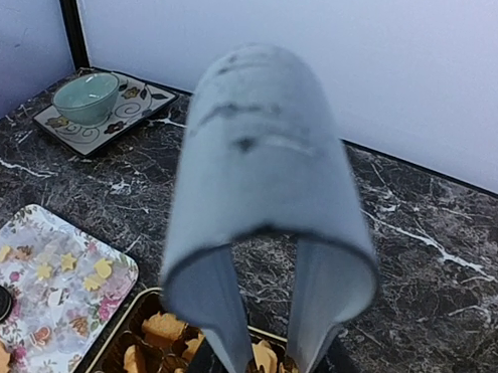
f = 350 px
Operator: quick one: gripper goes right, does it move away from the cookie at (0,367)? Answer in JSON.
Robot: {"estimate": true}
Operator: For alignment with the gripper, which side of the frame should the flowered tray at (55,321) be shifted toward? Answer in JSON.
Robot: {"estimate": "right"}
Operator: If the gripper were moved 3 inches forward, would its fingertips stop short of the cookie at (0,367)? Answer in JSON.
Robot: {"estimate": false}
Operator: Gripper should avoid the cookie at (0,367). Up or down in the image? Answer in JSON.
Robot: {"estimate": "up"}
